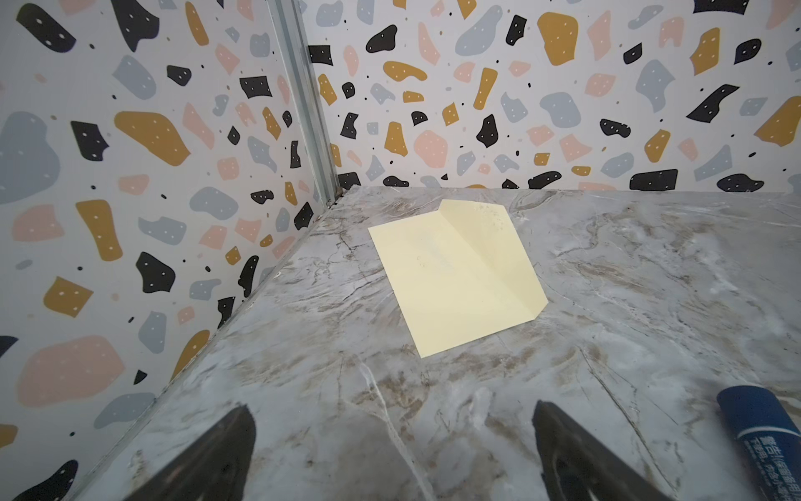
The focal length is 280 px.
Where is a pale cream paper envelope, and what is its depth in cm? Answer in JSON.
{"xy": [454, 259], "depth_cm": 33.1}
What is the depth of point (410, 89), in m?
0.436
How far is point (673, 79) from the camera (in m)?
0.352
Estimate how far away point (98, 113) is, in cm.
23.9
